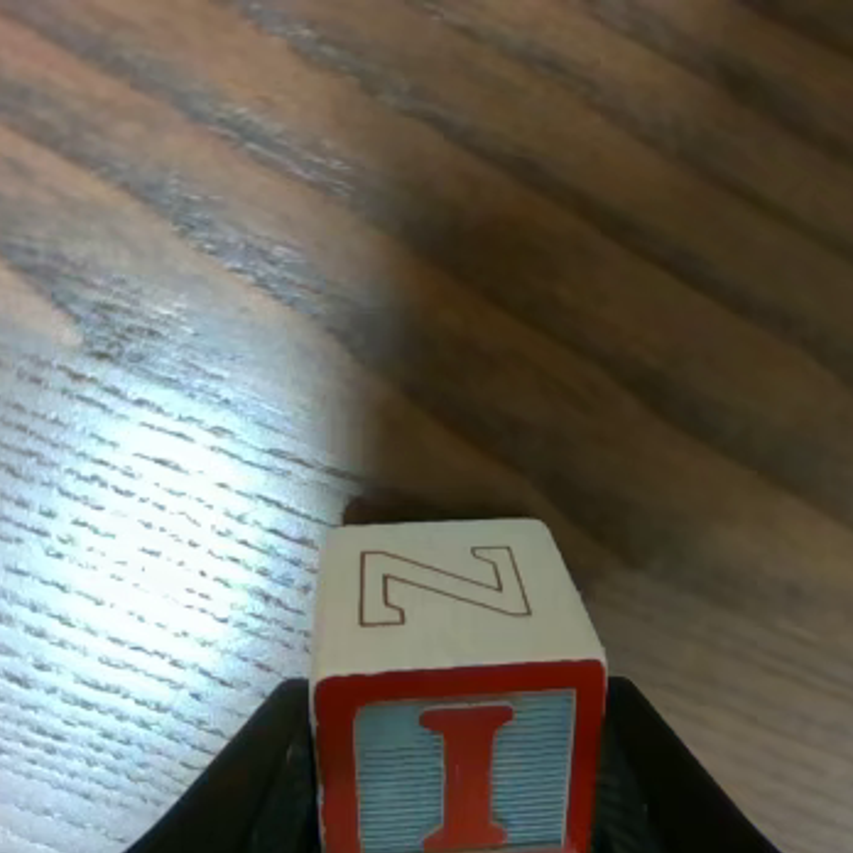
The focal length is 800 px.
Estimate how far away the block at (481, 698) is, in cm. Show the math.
True size ≈ 2.9 cm
Endpoints: (312, 706), (603, 694)
Size in pixels = sqrt((603 - 312)^2 + (706 - 694)^2) = 291 px
Distance from the camera = focal length * true size / size in pixels = 800 * 2.9 / 291 = 8.0 cm
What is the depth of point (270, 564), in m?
0.113
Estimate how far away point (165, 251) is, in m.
0.100
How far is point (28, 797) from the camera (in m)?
0.124
